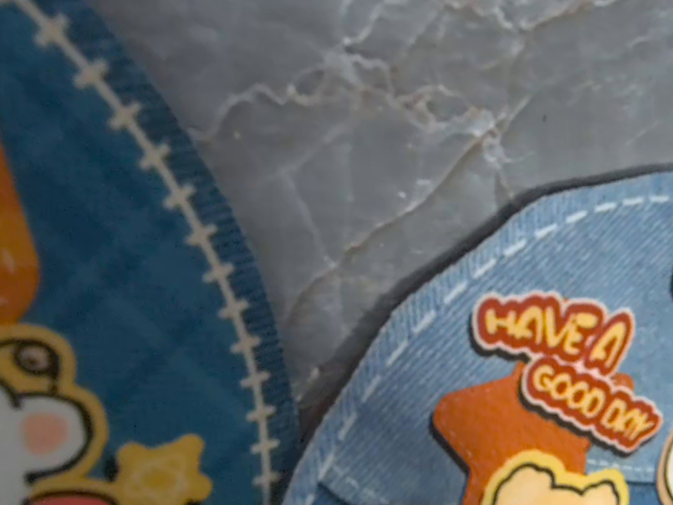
Relative to the camera, the denim-blue bear-and-car coaster at (563, 487) sits at a depth of 11 centimeters.
The distance from the camera to the surface at (598, 462) is 12 centimeters.
The camera sees the surface at (1, 492) at a depth of 8 centimeters.
Of the surface at (109, 439) and the surface at (646, 48), the one nearer the lens is the surface at (109, 439).
From where the picture was taken, the surface at (230, 285) is about 8 centimeters away.
Seen from the camera, the surface at (655, 290) lies at a depth of 11 centimeters.
From the viewpoint of this photo, the surface at (622, 380) is 11 centimeters away.
